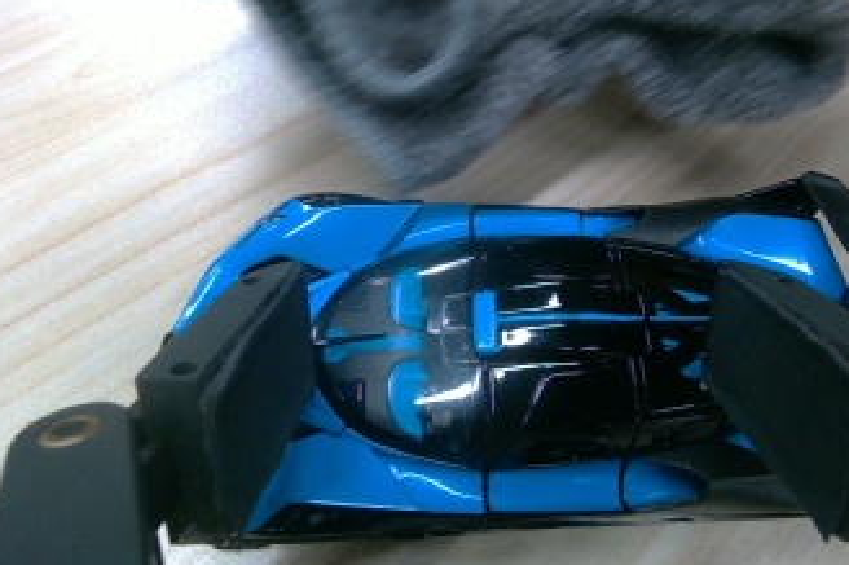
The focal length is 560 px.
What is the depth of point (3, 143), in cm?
14.8
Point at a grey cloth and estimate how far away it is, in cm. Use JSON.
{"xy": [557, 22], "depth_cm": 12.0}
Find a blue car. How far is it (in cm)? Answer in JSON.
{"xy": [511, 410], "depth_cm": 8.5}
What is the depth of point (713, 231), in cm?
10.4
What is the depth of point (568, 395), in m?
0.086
